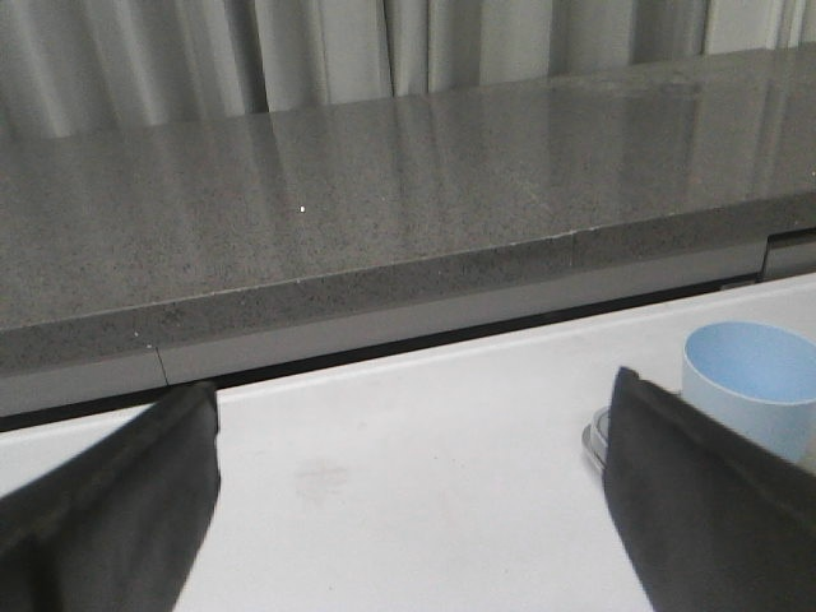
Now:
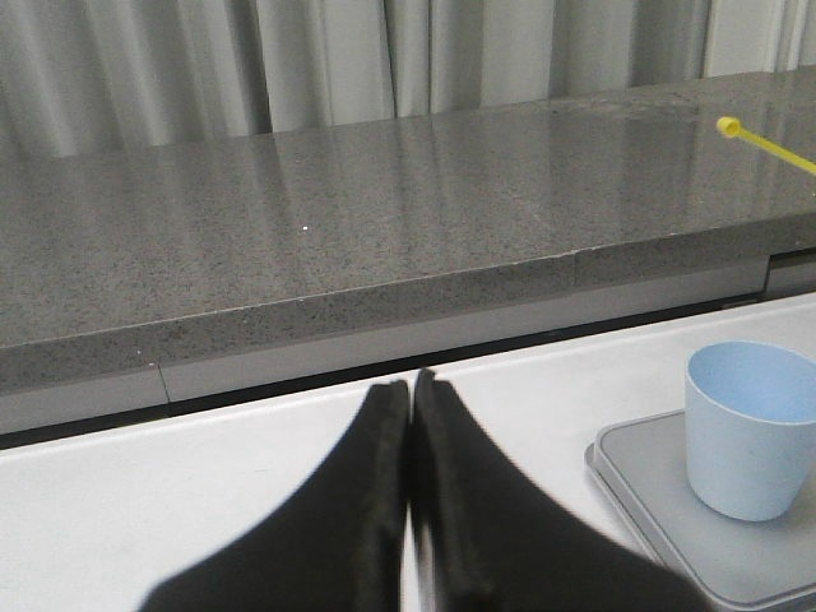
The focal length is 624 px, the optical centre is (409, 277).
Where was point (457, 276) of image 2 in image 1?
[455, 257]
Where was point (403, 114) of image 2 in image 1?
[401, 92]
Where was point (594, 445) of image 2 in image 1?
[591, 426]
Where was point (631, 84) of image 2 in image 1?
[632, 61]
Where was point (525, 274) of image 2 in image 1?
[524, 255]
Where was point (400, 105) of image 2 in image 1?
[398, 84]
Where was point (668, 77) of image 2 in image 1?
[669, 53]
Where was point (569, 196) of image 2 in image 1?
[568, 176]
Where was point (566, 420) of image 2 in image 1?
[564, 400]
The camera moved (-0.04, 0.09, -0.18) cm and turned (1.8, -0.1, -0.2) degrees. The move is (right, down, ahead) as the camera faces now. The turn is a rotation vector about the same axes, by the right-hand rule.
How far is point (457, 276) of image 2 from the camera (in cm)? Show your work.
Same point in image 1: (455, 257)
Lens distortion: small
Without the rotation = (455, 257) rotated by (-1.8, 0.1, 0.2) degrees = (456, 277)
Parallax in x = 456 - 457 = -1 px, too small to triangulate
Depth by eye ≈ 54.5 cm
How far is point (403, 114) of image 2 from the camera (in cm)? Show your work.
Same point in image 1: (401, 92)
Lens distortion: small
Without the rotation = (401, 92) rotated by (-1.8, 0.1, 0.2) degrees = (403, 113)
Parallax in y = 113 - 114 = -1 px, too small to triangulate
Depth by eye ≈ 112.0 cm
